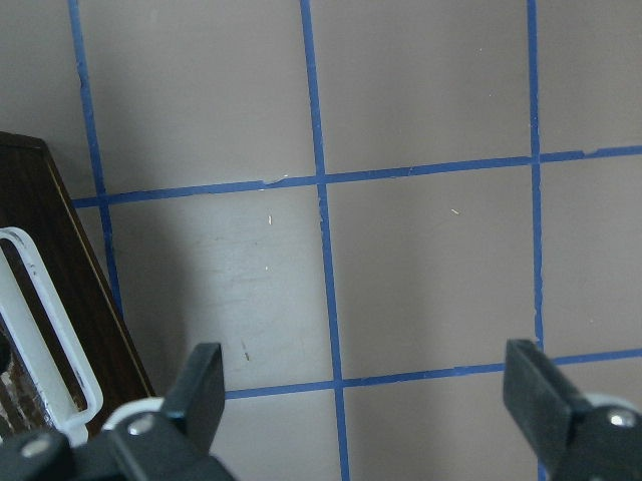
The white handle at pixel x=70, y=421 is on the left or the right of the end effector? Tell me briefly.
Horizontally, the white handle at pixel x=70, y=421 is offset from the gripper to the left.
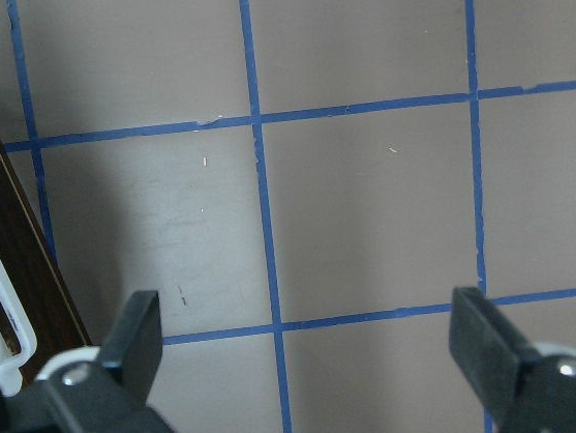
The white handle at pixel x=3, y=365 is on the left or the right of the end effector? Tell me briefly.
Horizontally, the white handle at pixel x=3, y=365 is offset from the gripper to the left.
